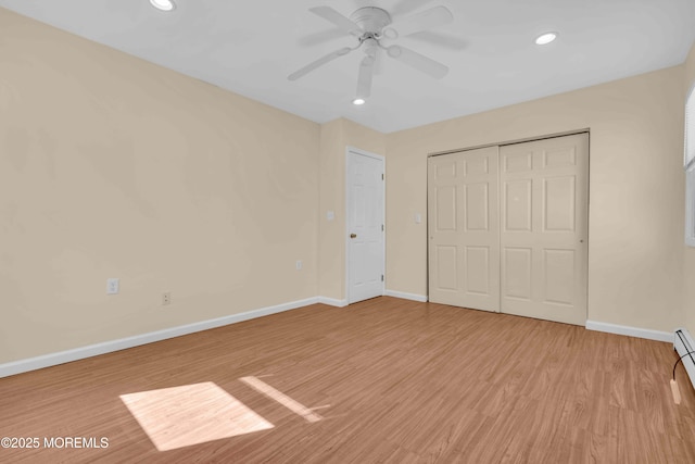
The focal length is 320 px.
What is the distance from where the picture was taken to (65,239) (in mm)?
2449

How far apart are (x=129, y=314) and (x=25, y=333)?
0.64 metres

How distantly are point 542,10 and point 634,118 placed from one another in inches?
68.9

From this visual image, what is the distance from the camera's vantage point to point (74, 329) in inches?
97.8

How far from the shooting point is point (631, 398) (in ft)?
6.36

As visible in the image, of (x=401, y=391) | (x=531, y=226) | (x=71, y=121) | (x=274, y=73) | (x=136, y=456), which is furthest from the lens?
(x=531, y=226)

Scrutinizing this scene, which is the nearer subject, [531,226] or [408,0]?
[408,0]

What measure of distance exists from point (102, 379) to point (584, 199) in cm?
462

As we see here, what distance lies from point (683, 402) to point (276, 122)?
428cm

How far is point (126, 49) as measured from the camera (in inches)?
106

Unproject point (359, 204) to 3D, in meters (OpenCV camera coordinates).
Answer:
(0.18, -0.39, 4.54)

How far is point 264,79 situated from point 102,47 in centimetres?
132

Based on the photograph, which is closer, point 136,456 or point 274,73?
point 136,456

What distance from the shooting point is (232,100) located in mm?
3504

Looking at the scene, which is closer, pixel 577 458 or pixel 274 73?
pixel 577 458

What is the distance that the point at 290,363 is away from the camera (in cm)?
246

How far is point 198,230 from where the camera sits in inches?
127

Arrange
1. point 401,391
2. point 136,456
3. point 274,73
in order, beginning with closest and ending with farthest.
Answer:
point 136,456 → point 401,391 → point 274,73

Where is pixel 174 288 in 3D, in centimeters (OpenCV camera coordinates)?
(-168, 55, 306)

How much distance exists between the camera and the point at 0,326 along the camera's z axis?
219cm

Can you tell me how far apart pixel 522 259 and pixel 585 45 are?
2219 millimetres

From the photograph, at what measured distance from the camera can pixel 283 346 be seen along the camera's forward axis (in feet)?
9.27

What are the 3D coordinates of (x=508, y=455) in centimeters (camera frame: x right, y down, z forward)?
(74, 103, 146)
